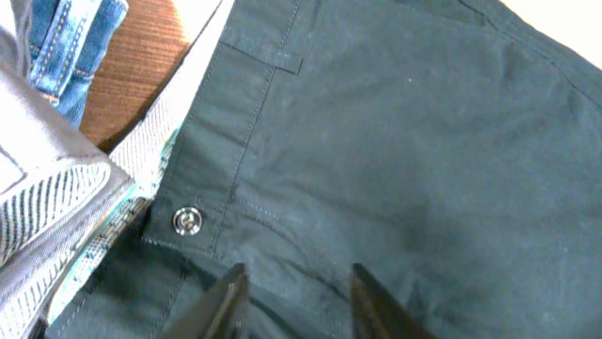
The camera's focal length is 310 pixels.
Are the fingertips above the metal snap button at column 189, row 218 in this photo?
No.
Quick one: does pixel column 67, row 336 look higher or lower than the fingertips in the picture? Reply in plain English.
In the picture, pixel column 67, row 336 appears lower than the fingertips.
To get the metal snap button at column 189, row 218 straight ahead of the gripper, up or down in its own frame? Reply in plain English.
In the gripper frame, the vertical direction toward the metal snap button at column 189, row 218 is down.
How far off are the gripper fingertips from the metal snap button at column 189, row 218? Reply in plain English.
From the end effector fingertips to the metal snap button at column 189, row 218 it is 10.8 cm.
